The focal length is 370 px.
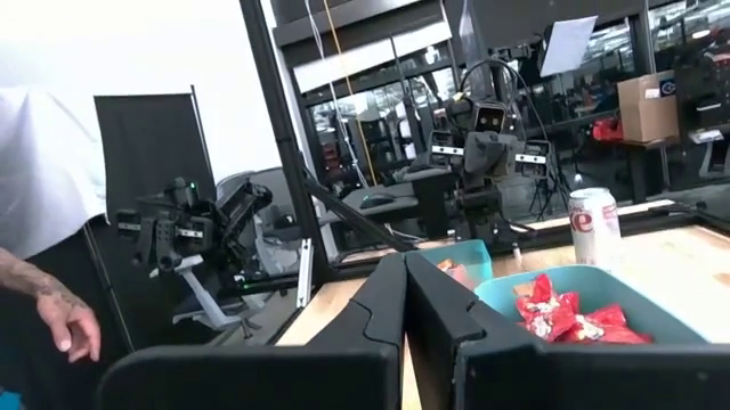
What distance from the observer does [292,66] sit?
379.0 centimetres

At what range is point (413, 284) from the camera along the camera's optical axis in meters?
0.09

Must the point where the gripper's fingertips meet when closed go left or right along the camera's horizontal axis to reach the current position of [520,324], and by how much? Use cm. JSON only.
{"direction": "right", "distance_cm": 15.5}

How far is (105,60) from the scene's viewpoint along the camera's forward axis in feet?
6.88

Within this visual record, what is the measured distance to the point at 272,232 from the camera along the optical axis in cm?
338.9

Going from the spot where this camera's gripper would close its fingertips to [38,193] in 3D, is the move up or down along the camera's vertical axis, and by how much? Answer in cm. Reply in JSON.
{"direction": "up", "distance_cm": 7.3}

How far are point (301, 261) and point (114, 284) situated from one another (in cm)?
176.5

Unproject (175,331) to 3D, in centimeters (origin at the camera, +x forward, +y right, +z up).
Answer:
(227.9, -122.3, -79.0)

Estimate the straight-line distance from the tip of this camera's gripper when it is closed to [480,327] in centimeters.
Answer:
4.7

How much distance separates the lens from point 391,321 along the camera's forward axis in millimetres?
66

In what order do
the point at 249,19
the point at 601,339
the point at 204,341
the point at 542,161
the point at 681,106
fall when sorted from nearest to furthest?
the point at 601,339 → the point at 542,161 → the point at 249,19 → the point at 681,106 → the point at 204,341

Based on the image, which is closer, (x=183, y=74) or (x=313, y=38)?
(x=183, y=74)

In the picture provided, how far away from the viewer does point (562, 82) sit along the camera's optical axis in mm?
3308

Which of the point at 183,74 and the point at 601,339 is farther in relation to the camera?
the point at 183,74

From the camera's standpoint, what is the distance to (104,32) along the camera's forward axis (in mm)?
2121

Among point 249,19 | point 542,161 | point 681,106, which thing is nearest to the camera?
point 542,161

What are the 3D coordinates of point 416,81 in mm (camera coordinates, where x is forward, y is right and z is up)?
(3544, 428, 1184)

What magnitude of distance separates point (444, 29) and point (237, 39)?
1836 millimetres

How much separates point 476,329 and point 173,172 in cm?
257.4

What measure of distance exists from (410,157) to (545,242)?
189.0 cm

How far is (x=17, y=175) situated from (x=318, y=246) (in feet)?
5.77

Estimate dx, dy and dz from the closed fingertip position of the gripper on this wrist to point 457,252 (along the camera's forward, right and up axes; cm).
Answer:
(57.8, 14.8, -6.9)

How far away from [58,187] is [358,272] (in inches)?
68.87

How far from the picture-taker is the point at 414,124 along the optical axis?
247.7 cm

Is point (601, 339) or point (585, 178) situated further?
point (585, 178)

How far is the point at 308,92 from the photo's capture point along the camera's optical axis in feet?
12.52

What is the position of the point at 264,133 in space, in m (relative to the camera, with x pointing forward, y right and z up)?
(3.097, -0.906, 0.596)
